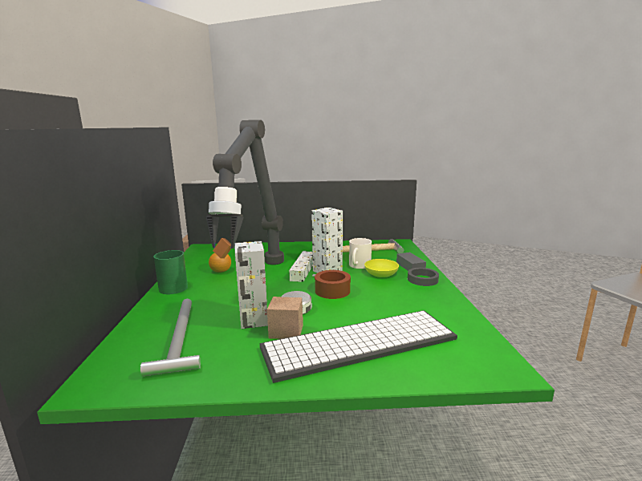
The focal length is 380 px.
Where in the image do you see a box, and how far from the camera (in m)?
[301,267], 1.216 m

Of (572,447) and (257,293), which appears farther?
(572,447)

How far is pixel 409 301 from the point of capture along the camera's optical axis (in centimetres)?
105.8

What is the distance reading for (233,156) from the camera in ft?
3.299

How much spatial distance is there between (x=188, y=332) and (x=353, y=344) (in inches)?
15.86

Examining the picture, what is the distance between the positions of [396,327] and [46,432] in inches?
29.69

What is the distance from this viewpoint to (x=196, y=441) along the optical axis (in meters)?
1.576

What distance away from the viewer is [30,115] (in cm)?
166.9

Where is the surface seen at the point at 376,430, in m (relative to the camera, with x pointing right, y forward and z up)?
(0.240, 1.621, -0.822)

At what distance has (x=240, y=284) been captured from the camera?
89.0 cm

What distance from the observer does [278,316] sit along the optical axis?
2.827ft

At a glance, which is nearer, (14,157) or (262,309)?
(14,157)

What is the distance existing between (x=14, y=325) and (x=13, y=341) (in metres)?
0.029

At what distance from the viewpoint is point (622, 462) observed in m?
1.461

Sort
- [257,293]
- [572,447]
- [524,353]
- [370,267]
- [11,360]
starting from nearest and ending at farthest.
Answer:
[11,360] → [257,293] → [370,267] → [572,447] → [524,353]

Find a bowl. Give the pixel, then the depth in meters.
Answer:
(381, 266), 1.288 meters

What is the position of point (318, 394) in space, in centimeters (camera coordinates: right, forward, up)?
(-0.4, 69.9, -28.6)

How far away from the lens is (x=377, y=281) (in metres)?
1.195

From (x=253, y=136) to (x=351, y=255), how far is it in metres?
0.512
